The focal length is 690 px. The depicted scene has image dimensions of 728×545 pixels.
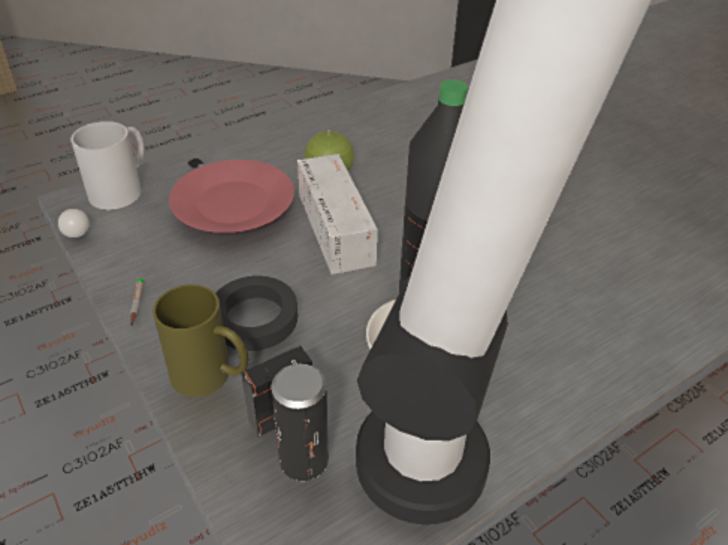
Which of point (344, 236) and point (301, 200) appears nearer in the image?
point (344, 236)

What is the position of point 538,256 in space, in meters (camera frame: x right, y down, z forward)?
(0.255, -0.024, 1.016)

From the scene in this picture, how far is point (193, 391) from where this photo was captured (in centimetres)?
81.2

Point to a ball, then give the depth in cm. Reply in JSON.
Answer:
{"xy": [73, 223], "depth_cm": 99.8}

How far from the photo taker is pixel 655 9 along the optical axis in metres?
1.722

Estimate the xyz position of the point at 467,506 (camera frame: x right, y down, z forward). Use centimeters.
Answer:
(10.3, 23.5, 70.8)

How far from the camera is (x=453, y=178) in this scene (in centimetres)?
47.4

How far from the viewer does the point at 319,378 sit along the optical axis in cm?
67.2

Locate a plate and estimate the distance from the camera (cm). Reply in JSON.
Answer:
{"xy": [230, 196], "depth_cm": 110.3}

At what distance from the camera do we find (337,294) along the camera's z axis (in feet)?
3.111

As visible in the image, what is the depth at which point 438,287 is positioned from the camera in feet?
1.737

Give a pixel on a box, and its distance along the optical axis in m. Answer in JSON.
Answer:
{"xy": [337, 214], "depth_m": 0.969}

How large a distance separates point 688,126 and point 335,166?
706 millimetres

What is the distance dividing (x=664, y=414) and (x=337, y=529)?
57.07 inches

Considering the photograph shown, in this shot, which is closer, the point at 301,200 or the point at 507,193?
the point at 507,193

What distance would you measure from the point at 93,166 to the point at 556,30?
828 mm

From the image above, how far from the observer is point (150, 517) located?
5.370 ft

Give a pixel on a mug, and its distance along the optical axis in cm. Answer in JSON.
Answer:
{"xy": [108, 164], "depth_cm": 102.7}

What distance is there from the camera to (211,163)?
3.753 ft

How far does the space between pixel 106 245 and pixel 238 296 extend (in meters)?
0.240
